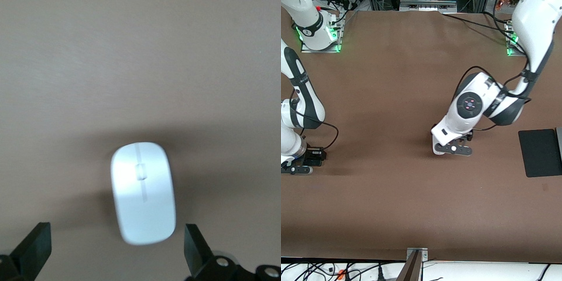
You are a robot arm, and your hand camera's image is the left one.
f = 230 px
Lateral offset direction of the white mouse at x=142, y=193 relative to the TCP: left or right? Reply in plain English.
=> The white mouse at x=142, y=193 lies to the gripper's right.
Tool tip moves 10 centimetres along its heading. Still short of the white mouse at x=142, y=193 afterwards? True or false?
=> False.
